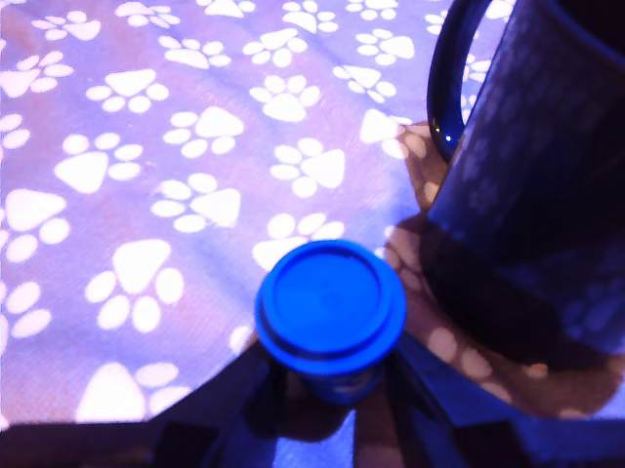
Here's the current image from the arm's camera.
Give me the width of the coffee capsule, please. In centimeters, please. 3.1 cm
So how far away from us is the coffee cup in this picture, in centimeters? 9.8 cm
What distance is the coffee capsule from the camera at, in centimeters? 9.6 cm
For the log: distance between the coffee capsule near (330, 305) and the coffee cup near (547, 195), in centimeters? 5.4 cm
